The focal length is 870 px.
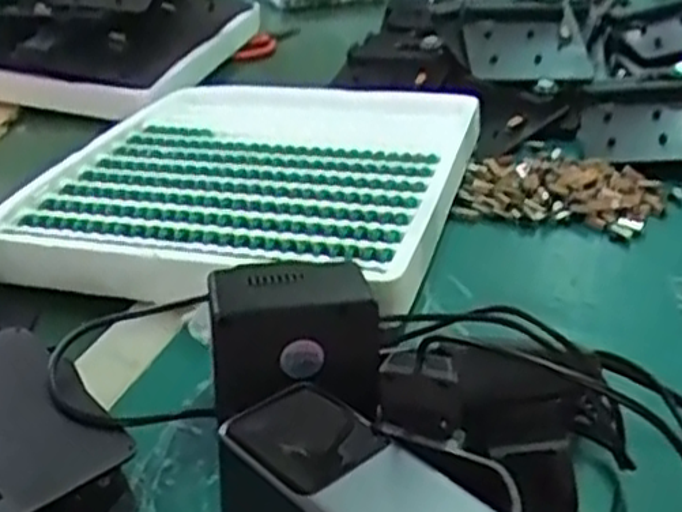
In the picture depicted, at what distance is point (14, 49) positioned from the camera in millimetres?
799

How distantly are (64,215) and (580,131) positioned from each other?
461 millimetres

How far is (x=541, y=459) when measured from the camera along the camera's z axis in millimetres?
373

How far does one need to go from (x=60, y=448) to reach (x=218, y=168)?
31.3 centimetres

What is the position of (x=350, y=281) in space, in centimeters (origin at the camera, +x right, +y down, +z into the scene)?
(0.5, 1.2, 41.7)

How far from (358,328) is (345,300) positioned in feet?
0.052

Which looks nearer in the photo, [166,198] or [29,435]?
[29,435]

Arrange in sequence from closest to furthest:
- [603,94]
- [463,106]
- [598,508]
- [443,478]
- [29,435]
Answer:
[443,478] < [29,435] < [598,508] < [463,106] < [603,94]

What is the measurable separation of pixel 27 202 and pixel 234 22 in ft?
1.682

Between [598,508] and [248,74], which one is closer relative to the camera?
[598,508]

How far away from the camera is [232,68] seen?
1.053 m

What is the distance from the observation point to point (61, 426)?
38.5 centimetres

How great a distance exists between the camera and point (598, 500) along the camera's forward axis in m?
0.420

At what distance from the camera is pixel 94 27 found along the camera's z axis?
87.5cm

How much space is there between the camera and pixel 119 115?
0.783m

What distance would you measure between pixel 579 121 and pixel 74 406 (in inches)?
22.30

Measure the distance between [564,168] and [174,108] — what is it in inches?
13.60

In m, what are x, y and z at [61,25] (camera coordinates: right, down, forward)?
(-0.283, -0.234, 0.879)

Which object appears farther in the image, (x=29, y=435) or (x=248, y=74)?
(x=248, y=74)

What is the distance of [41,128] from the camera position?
81.2cm

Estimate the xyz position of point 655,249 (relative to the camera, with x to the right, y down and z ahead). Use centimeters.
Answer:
(22.2, -0.4, 61.3)

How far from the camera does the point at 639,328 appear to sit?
0.534 metres

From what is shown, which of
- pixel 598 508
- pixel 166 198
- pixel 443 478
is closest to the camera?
pixel 443 478
